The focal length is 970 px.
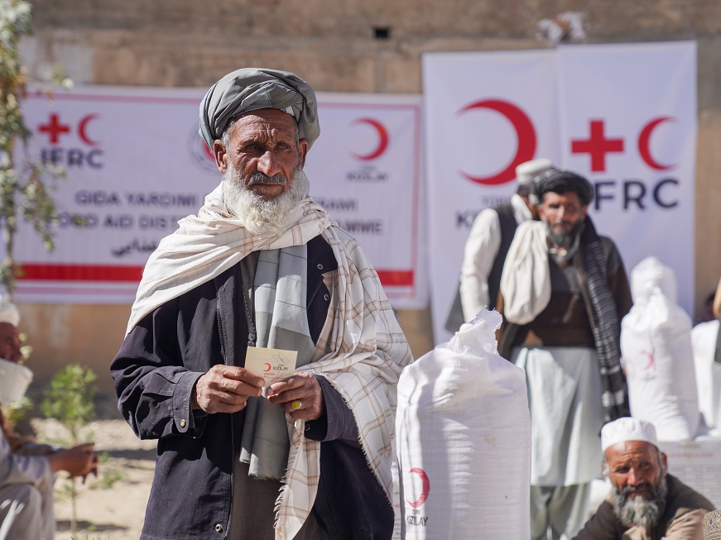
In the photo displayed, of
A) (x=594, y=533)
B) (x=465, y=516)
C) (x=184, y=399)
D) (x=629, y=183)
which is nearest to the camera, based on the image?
(x=184, y=399)

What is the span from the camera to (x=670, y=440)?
4914 millimetres

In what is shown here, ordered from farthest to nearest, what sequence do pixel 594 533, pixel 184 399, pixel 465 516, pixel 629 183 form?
pixel 629 183, pixel 594 533, pixel 465 516, pixel 184 399

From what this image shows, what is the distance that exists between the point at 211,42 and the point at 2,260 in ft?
8.99

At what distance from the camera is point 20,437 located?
4582 millimetres

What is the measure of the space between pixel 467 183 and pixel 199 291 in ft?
21.8

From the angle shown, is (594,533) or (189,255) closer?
(189,255)

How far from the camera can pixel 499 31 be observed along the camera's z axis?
9.06m

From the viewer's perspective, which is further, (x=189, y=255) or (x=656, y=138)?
(x=656, y=138)

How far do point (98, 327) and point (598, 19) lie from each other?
17.9ft

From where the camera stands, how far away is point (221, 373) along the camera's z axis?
2.11 m

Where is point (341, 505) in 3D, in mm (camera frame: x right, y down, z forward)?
(-46, 564, 2318)

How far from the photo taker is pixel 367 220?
884 centimetres

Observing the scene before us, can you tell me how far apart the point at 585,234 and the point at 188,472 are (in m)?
3.03

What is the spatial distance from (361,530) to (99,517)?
3994 millimetres

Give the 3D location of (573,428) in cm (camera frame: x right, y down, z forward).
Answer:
(103, 77, 471)

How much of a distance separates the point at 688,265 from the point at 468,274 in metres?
4.30

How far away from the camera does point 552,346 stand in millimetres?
4745

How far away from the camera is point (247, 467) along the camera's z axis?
229cm

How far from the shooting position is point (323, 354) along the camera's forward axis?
238cm

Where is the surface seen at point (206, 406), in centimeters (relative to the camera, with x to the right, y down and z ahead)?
(-34, 30, 213)

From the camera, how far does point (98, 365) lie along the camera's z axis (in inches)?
355

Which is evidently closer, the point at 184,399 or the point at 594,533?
the point at 184,399
